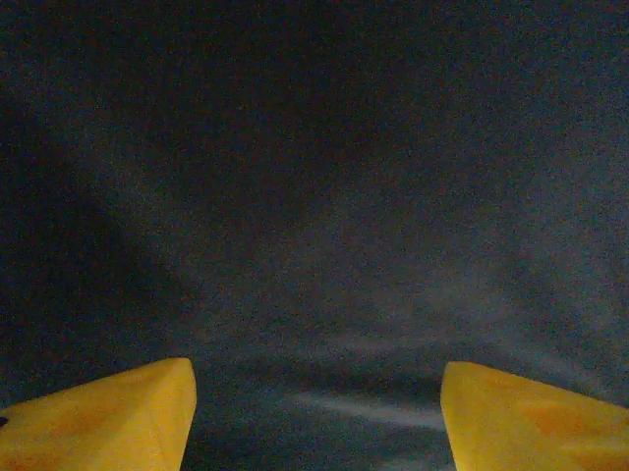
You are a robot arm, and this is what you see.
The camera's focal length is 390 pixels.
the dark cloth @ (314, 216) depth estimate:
0.117 m
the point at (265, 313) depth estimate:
0.123 m
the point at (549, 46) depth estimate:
0.130 m
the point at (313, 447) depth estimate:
0.159 m
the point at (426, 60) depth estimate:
0.113 m
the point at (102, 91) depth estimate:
0.087 m
